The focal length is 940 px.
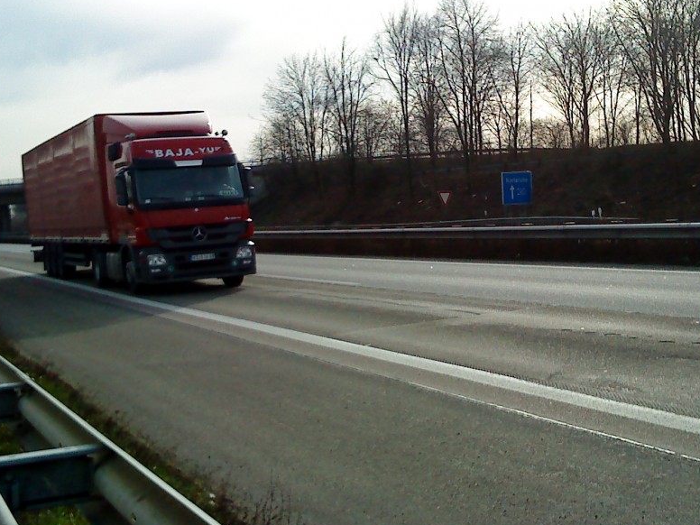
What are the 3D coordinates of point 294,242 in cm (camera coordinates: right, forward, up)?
(-213, 3652, 78)

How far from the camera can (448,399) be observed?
775 cm

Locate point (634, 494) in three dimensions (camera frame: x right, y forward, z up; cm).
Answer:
(154, 500, -126)

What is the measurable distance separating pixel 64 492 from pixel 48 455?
183mm

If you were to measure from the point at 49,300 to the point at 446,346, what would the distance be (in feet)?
43.2

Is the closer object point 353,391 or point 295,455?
point 295,455

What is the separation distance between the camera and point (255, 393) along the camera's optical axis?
8730mm

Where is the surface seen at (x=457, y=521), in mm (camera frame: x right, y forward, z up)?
(561, 4856, -1349)

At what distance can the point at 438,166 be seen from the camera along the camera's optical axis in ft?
242

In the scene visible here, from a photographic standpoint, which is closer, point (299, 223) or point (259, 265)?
point (259, 265)

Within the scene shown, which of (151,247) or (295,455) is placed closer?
(295,455)

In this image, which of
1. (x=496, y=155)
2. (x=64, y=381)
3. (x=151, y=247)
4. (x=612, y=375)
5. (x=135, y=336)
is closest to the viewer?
(x=612, y=375)

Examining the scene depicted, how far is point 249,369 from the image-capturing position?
10.1 meters

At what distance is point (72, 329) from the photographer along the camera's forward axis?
50.1 ft

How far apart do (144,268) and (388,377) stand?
1169 cm

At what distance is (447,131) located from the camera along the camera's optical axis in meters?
71.4

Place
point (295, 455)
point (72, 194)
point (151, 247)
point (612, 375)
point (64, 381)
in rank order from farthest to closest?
point (72, 194)
point (151, 247)
point (64, 381)
point (612, 375)
point (295, 455)

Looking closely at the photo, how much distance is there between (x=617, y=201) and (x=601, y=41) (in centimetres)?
1593

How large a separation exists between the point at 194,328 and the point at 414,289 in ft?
15.6

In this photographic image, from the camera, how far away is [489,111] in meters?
70.7

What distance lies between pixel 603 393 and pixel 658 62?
54656 millimetres

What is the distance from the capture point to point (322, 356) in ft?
34.3

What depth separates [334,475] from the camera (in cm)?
591
